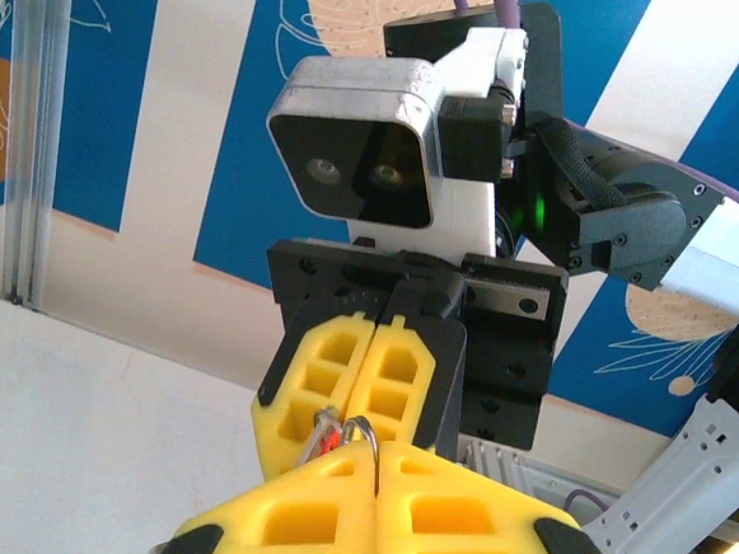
Prompt: Camera-to-spot at pixel x=209, y=313 range in cm? Use a full sentence.
Response: The z-distance from the camera to the spot at pixel x=209, y=313 is 74.8 cm.

Prompt: If you measured straight from the spot at pixel x=407, y=416 to the spot at pixel x=439, y=3 with a ruler, what would you get in cm? Use a full sentence.
Response: Going straight from the spot at pixel x=407, y=416 to the spot at pixel x=439, y=3 covers 56.4 cm.

Prompt: Please determine how far apart the spot at pixel x=117, y=503 and the spot at pixel x=440, y=195 are. Measure in cm. Use a full sentence.
Response: Taking depth into account, the spot at pixel x=117, y=503 and the spot at pixel x=440, y=195 are 51.3 cm apart.

Prompt: How far is the spot at pixel x=440, y=195 from me, looking through this camera in cm? Use a full sentence.
Response: The range from the camera to the spot at pixel x=440, y=195 is 14.2 cm.

